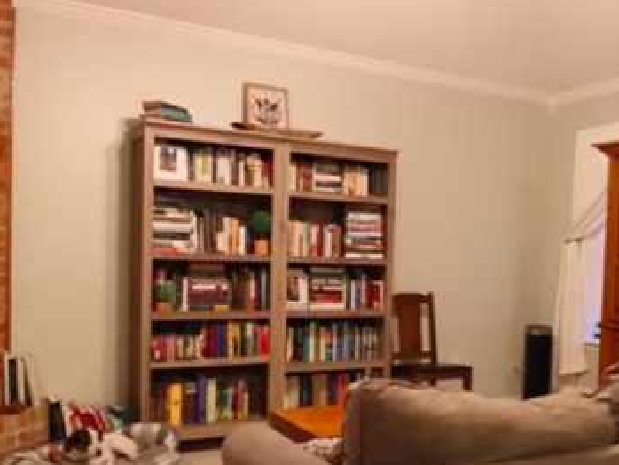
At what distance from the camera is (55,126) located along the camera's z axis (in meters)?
4.05

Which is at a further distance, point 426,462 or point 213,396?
point 213,396

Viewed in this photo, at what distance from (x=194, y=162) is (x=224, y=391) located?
4.43ft

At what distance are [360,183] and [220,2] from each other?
1.36 metres

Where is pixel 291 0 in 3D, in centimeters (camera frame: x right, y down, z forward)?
(-9, -135, 422)

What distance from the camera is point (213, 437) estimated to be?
13.6 feet

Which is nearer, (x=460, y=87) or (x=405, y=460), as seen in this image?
(x=405, y=460)

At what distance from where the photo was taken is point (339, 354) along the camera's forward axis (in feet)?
14.8

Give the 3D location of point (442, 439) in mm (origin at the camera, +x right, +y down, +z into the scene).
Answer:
(284, 441, 1458)

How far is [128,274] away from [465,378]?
7.50ft

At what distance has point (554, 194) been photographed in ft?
17.7

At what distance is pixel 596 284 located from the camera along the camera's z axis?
16.4 ft

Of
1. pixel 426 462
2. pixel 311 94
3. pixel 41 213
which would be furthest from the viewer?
pixel 311 94

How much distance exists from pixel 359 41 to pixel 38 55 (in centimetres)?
192

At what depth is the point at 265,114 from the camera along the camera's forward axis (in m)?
4.51

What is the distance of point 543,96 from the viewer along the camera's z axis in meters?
5.47

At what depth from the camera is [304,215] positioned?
15.2ft

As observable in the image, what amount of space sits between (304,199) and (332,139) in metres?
0.51

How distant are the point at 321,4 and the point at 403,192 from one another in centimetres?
143

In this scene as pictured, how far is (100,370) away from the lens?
413 cm

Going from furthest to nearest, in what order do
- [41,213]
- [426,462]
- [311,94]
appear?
[311,94] → [41,213] → [426,462]

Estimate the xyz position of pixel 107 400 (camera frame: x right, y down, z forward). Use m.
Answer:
(-1.16, 0.98, 4.14)

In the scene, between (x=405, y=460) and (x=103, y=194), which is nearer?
(x=405, y=460)
